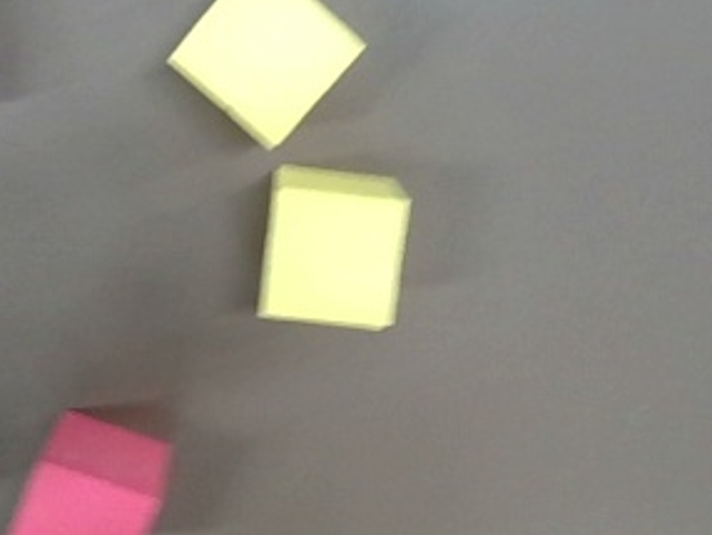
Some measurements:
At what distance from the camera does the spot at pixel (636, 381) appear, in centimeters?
54.3 cm
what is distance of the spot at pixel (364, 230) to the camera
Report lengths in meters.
0.447 m
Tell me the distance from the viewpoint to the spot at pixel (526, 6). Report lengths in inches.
19.0 in
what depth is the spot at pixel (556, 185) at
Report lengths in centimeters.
50.9 cm
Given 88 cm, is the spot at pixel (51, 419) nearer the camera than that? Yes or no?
Yes
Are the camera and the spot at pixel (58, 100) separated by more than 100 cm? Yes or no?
No
